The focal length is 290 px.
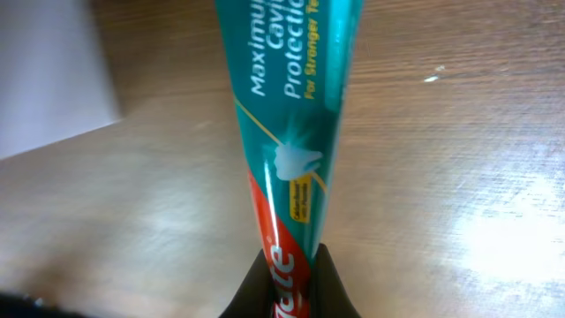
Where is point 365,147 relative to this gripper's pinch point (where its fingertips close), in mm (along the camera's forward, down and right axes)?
(68, -41, 49)

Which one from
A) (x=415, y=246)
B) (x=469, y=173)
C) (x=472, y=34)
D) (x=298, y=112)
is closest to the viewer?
(x=298, y=112)

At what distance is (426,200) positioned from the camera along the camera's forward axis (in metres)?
0.163

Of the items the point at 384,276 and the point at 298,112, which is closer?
the point at 298,112

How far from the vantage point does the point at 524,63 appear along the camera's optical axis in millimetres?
127

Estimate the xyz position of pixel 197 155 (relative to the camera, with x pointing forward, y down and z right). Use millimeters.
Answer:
(201, -2, -58)

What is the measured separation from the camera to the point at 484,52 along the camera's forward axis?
0.130 metres

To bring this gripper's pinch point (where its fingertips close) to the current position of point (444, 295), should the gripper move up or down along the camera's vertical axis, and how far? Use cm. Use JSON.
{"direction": "down", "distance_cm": 5.2}

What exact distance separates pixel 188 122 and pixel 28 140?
0.277ft

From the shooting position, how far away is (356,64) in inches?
5.87

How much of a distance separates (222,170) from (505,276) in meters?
0.183

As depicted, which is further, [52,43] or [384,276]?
[384,276]

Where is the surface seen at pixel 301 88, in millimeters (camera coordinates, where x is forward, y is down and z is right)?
(60, -15, 4)

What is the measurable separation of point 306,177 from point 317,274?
0.027 meters

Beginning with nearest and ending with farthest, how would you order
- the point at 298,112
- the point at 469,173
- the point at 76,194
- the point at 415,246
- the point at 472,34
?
the point at 298,112 < the point at 472,34 < the point at 469,173 < the point at 415,246 < the point at 76,194

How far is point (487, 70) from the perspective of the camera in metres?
0.132

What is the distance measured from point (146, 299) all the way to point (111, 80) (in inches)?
8.38

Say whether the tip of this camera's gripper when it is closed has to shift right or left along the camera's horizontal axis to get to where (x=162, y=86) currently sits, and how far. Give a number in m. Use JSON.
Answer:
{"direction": "left", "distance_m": 0.078}

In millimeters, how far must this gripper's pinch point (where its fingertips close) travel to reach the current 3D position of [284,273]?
24

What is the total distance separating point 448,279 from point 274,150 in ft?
0.563

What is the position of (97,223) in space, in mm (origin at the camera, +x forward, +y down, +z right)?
(264, 61, -170)

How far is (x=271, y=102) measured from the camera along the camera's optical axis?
62 mm

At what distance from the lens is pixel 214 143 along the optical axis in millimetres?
193

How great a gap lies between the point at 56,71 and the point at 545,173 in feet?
0.865

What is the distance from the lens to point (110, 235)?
264 mm

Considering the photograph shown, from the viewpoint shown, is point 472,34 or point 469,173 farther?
point 469,173

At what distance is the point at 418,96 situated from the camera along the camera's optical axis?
145mm
